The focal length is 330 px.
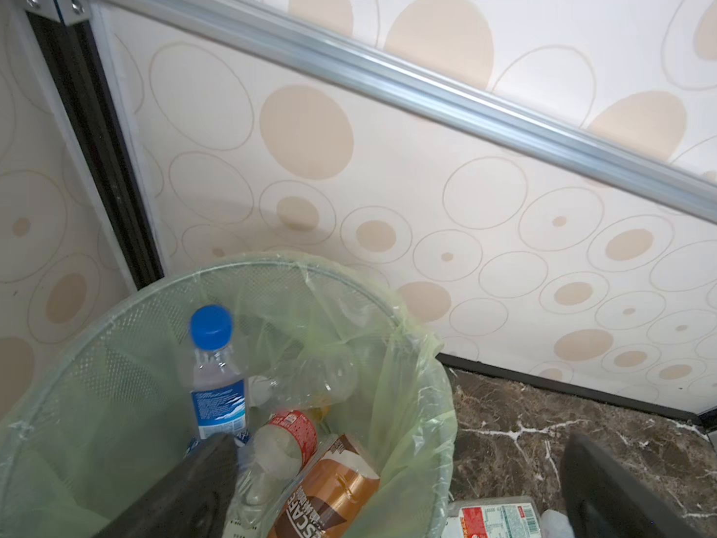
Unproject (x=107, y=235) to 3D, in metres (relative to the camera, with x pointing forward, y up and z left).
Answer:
(0.482, 0.042, 0.330)

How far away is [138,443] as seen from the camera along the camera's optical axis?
0.997 feet

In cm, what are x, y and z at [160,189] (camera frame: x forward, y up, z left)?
(47.0, 9.9, 25.8)

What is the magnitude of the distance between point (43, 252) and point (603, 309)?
766 mm

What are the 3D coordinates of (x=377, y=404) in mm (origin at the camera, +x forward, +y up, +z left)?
(324, -124, -20)

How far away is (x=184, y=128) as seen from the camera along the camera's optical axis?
1.321ft

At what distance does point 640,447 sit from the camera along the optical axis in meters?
0.586

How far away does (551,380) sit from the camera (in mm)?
660

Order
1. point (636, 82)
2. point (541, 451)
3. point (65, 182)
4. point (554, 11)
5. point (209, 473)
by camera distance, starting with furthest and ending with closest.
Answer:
point (541, 451), point (65, 182), point (636, 82), point (554, 11), point (209, 473)

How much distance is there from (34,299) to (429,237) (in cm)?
45.9

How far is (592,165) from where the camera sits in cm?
31.2

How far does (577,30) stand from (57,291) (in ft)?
1.980

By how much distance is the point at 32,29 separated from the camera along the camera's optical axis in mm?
318

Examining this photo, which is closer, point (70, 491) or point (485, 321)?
point (70, 491)

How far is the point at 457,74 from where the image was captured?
0.307 m

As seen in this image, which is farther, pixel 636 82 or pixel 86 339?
pixel 636 82

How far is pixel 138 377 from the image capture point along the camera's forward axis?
0.947 ft

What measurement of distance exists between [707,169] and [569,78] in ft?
0.672

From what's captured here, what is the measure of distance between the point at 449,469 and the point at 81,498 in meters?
0.246

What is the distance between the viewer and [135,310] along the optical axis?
261 mm

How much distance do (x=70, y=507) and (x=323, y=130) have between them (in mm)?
349

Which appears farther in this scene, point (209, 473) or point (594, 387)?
point (594, 387)

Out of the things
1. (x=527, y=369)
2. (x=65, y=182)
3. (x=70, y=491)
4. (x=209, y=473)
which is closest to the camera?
(x=209, y=473)
